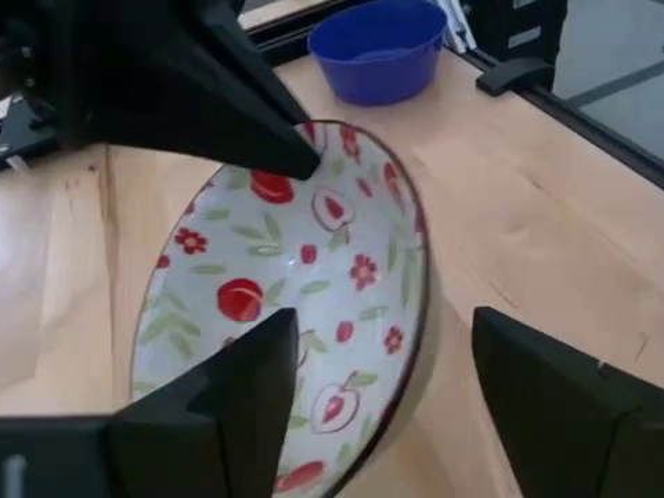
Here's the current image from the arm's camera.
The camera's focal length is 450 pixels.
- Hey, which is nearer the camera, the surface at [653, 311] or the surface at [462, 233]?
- Going with the surface at [653, 311].
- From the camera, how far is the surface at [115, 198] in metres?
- I'd estimate 0.378 m.
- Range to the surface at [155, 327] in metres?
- The surface at [155, 327] sits about 0.169 m away.
